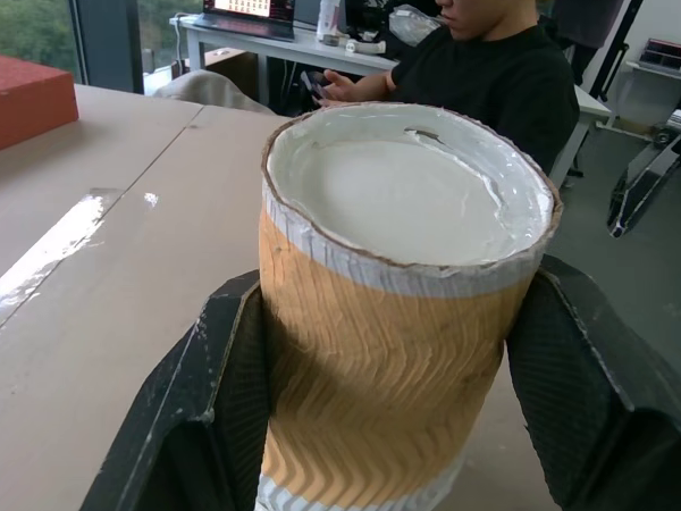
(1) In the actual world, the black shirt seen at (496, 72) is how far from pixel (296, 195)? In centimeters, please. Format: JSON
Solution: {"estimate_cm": 91.2}
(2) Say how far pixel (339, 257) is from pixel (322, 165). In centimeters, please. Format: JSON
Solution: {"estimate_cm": 2.8}
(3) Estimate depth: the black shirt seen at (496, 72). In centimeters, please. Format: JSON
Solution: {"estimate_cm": 86.0}
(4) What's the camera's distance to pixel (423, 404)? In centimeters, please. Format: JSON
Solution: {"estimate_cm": 7.9}
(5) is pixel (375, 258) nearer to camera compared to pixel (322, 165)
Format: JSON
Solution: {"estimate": true}
